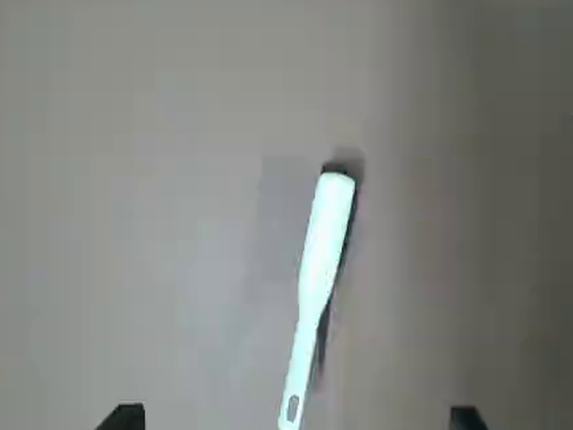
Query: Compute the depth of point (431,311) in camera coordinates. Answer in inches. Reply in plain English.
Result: About 23.0 inches from the camera.
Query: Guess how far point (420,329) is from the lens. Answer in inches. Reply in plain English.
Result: About 23.1 inches.
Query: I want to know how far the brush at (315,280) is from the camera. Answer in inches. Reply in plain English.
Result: That's 22.0 inches.
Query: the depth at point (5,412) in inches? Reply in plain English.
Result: 25.7 inches.
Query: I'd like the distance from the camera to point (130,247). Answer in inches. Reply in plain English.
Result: Approximately 24.1 inches.
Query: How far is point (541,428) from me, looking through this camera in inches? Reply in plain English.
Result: It's 23.1 inches away.
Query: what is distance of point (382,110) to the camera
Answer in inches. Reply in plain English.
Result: It's about 22.2 inches away.
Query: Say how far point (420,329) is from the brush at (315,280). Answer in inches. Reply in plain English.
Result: roughly 5.6 inches
